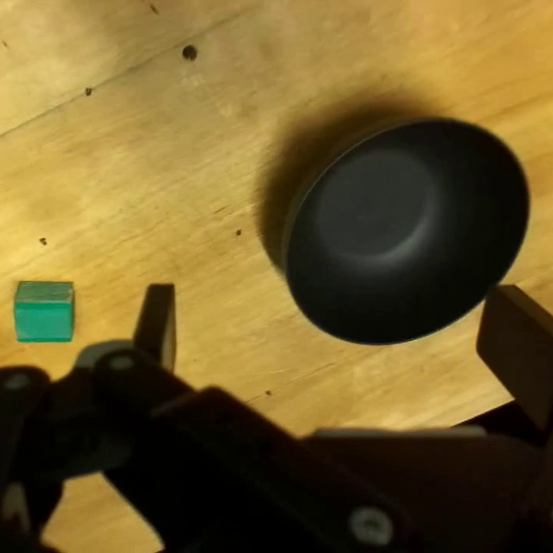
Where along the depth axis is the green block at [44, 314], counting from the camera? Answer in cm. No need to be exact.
around 42 cm

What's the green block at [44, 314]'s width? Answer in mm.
around 43 mm

